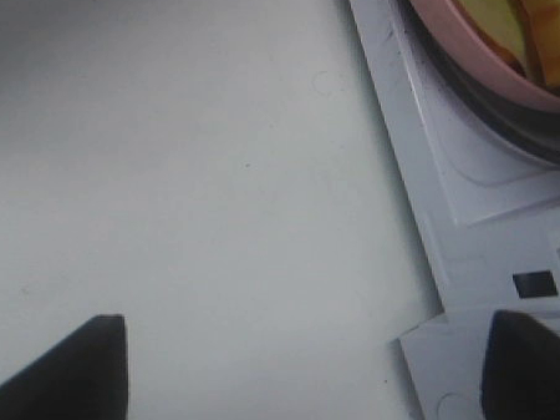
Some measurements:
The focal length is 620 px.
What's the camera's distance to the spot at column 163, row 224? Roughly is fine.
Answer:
Estimated at 29 cm.
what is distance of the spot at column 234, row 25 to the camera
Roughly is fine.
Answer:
33 cm.
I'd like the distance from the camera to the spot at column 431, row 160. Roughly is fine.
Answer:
I'd estimate 31 cm.
